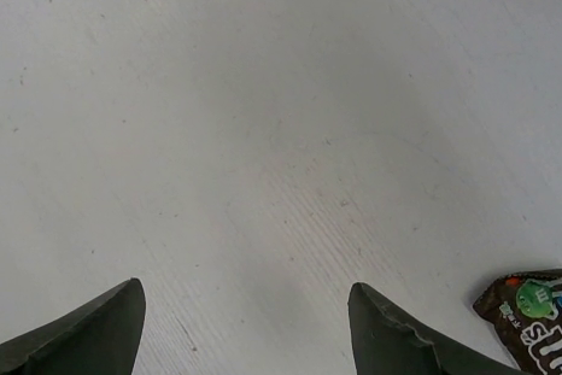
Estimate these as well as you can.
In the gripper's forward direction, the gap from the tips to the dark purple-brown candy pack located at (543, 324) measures 5.5 cm.
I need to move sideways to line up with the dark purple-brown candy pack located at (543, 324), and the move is 16.9 cm to the right.
